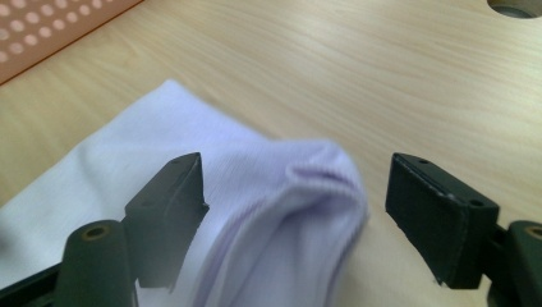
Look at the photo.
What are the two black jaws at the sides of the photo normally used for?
They are normally used for gripping and picking up objects.

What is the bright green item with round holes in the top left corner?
The item with round holes in the top left corner is not green but orange-pink.

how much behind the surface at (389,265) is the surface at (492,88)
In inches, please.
2.2 inches

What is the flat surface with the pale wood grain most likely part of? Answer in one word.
Table

